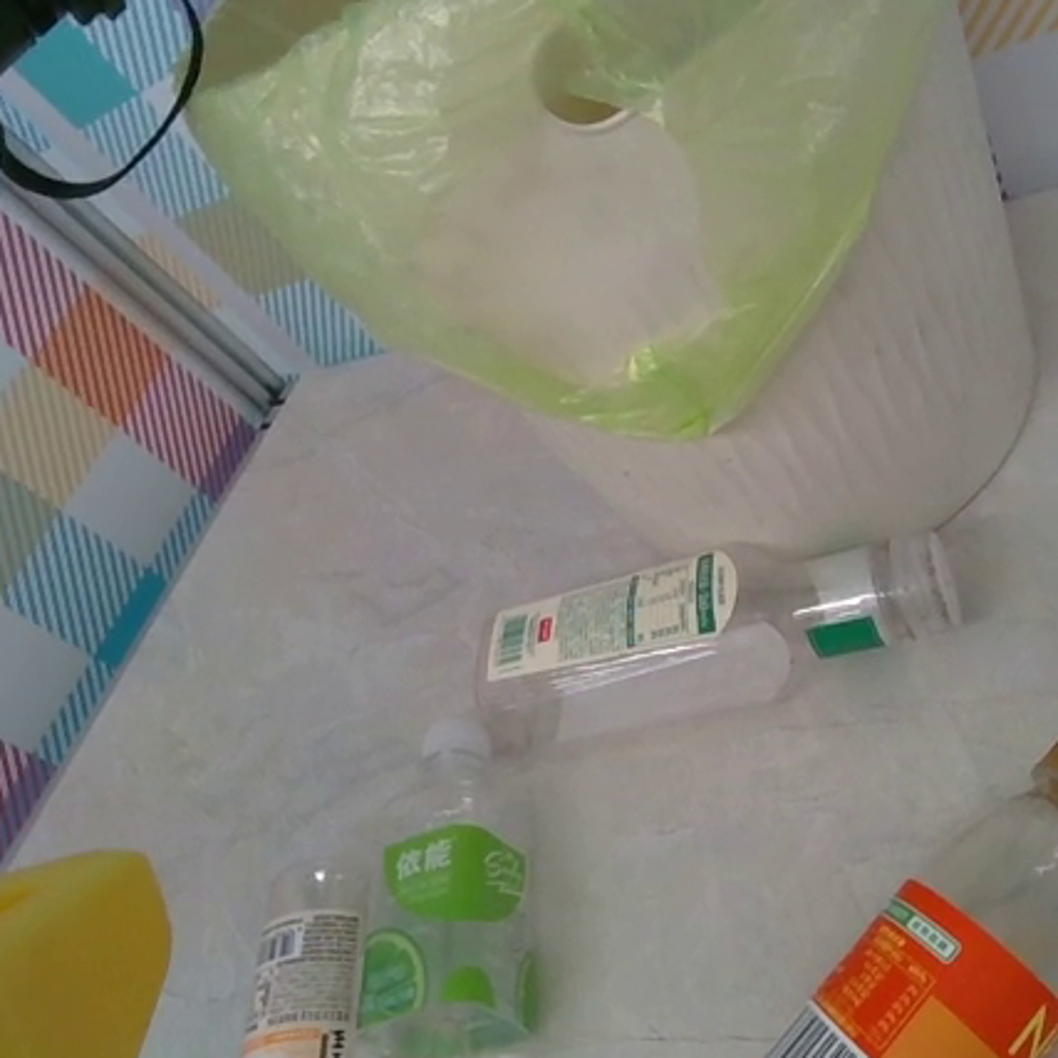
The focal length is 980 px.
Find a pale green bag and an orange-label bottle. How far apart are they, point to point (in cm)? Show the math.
Pale green bag: pixel (370, 105), depth ≈ 24.9 cm
Orange-label bottle: pixel (930, 1022), depth ≈ 26.6 cm
Offset in the image plane ≈ 28.7 cm
Depth offset = 26.6 − 24.9 = 1.7 cm
Straight-line distance = √(offset in the image plane² + depth offset²) = √(28.7² + 1.7²) = 28.8 cm
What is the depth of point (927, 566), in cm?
37.1
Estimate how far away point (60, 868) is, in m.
0.084
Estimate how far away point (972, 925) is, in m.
0.275
